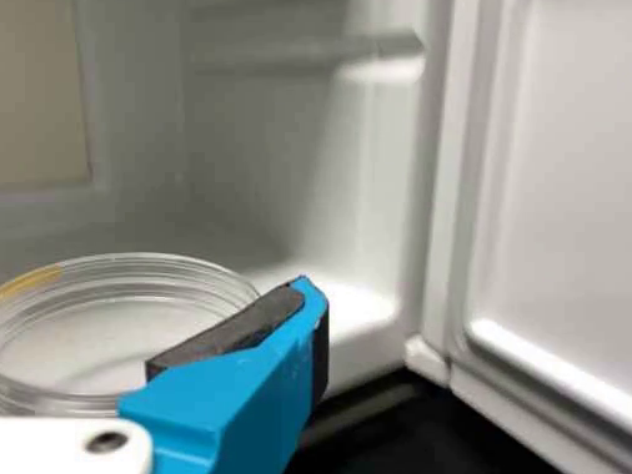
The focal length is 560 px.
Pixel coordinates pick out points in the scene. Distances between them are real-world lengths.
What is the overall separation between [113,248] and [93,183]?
65 mm

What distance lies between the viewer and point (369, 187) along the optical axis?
31.5cm

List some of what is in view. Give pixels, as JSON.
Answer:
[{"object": "clear round petri dish", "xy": [101, 347]}]

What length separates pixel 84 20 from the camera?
1.387 ft

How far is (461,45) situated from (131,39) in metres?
0.29

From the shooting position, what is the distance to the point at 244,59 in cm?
39.4

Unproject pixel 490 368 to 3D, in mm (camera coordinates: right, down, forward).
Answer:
(84, 63, 276)

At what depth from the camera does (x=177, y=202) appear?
1.603ft

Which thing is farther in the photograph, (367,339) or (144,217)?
(144,217)

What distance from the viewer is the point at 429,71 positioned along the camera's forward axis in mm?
270

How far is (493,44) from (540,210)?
0.237 feet

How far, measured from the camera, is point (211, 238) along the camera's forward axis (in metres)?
0.44

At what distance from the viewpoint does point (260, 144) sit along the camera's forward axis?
15.55 inches

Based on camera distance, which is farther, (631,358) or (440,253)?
(440,253)

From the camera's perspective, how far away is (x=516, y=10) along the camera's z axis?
23.1cm

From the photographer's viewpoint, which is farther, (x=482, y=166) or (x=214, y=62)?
(x=214, y=62)

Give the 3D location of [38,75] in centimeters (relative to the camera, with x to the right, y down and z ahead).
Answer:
(-20.6, -12.0, 41.1)

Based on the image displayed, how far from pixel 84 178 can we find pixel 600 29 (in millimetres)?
378
